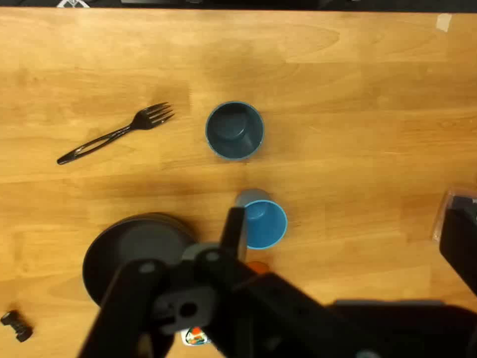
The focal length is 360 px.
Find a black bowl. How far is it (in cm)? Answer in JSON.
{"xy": [139, 243], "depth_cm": 57.4}
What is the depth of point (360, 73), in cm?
56.9
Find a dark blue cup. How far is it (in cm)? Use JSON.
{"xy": [234, 131], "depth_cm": 55.2}
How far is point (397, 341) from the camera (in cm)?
8.3
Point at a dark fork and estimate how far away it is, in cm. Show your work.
Location: (114, 134)
Edges: (56, 160), (170, 108)
Size in the image = √((170 - 56)² + (160 - 108)²) = 125 px
True size ≈ 17.5 cm
Distance from the camera = focal length · true size / size in the image = 360 · 17.5 / 125 = 50.4 cm
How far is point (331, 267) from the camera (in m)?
0.669
